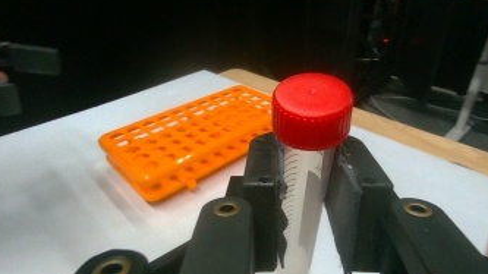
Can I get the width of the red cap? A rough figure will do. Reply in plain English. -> About 2 cm, judging by the image.
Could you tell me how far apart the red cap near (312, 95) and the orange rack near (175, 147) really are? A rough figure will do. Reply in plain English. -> Just about 33 cm.
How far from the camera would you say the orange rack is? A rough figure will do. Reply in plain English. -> It's about 38 cm away.
